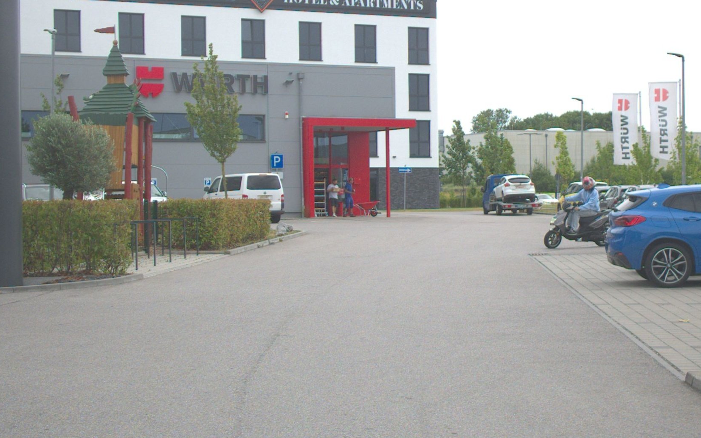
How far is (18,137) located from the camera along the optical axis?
20877mm

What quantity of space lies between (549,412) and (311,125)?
5399 centimetres

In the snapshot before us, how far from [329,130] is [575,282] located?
4587 centimetres

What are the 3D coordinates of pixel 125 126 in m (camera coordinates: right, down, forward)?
(-5.59, -2.28, 36.10)

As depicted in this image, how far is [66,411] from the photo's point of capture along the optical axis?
1008 centimetres

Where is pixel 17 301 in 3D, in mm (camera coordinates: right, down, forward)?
(-4298, 1061, 18827)

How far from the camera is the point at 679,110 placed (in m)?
72.6

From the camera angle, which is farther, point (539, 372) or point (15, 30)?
point (15, 30)

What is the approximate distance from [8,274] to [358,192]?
150 feet

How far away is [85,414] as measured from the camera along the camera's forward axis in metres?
10.0

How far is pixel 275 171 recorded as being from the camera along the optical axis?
2252 inches

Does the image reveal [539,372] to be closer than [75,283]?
Yes

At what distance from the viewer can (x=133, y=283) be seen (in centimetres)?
2182

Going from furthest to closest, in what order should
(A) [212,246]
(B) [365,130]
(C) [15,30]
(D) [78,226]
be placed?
(B) [365,130], (A) [212,246], (D) [78,226], (C) [15,30]

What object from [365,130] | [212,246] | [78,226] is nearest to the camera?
[78,226]

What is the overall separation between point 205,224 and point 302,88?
32.3 metres

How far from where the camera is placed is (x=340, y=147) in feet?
226

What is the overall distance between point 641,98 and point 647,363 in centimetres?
6803

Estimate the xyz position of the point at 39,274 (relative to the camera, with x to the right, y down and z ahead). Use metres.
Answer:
(-4.82, 0.86, 22.56)

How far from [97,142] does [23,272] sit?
9032 mm

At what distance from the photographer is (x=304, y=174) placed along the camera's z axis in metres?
63.6

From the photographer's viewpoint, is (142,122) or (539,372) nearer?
(539,372)

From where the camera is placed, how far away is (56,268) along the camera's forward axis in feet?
74.8
